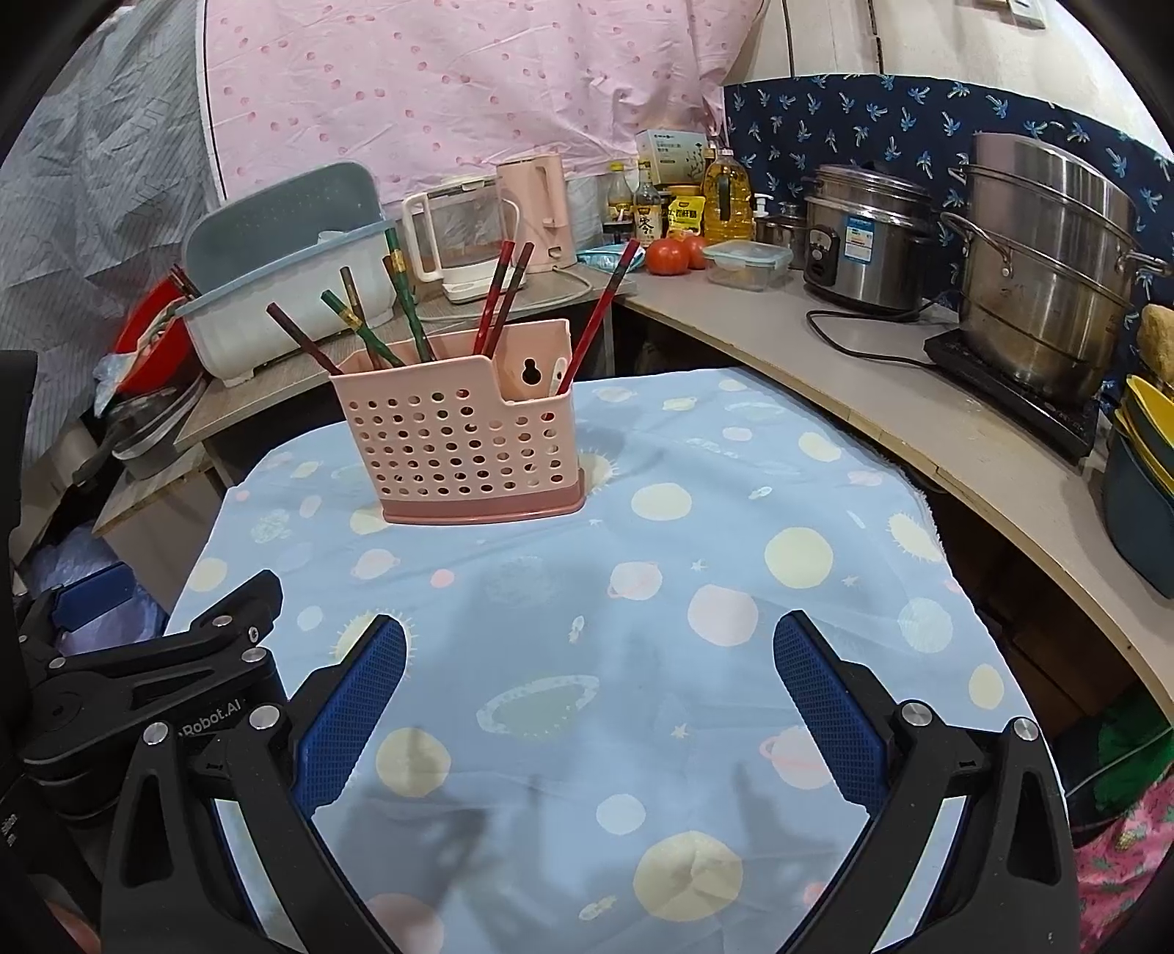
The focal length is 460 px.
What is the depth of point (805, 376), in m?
0.474
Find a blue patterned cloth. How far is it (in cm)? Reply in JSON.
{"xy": [593, 763], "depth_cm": 21.7}
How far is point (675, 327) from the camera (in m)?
0.641
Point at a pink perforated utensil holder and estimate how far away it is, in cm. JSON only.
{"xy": [462, 439], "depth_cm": 32.9}
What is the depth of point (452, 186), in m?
0.609
